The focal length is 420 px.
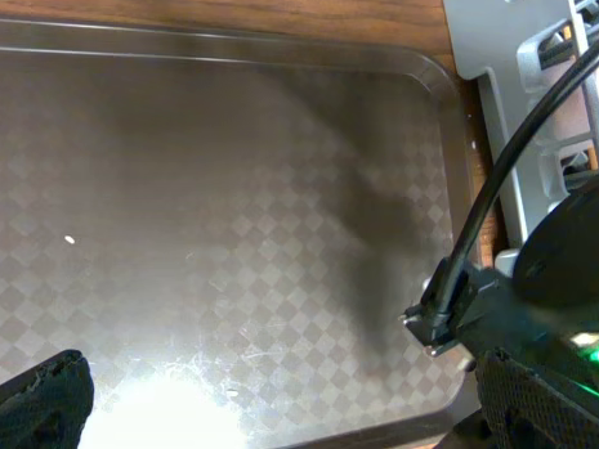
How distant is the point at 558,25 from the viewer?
0.280 meters

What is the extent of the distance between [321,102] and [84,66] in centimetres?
16.5

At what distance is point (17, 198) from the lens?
0.242 m

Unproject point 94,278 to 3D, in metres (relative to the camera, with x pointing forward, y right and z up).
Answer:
(0.253, -0.127, -0.033)

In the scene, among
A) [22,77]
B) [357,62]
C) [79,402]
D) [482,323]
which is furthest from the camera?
[357,62]

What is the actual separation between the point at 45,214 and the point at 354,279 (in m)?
0.211

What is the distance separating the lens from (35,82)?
251 mm

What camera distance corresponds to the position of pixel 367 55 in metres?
0.334

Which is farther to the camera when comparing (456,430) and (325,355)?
(325,355)

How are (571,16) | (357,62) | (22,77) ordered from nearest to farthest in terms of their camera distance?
1. (22,77)
2. (571,16)
3. (357,62)

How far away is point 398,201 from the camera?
332 mm

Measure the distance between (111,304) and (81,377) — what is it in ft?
0.563

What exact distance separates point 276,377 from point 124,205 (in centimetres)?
15.3

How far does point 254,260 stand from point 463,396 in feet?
0.658

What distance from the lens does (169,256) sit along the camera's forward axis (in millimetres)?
269

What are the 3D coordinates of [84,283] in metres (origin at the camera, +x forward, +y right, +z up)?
(0.250, -0.132, -0.036)

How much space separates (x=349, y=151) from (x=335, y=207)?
0.150 feet

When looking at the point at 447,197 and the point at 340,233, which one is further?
the point at 447,197

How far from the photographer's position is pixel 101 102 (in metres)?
0.263

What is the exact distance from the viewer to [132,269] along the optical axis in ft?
0.854

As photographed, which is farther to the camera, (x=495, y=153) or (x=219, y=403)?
(x=495, y=153)

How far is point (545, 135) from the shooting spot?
305 mm

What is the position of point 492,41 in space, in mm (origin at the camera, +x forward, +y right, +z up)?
(326, 149, 141)
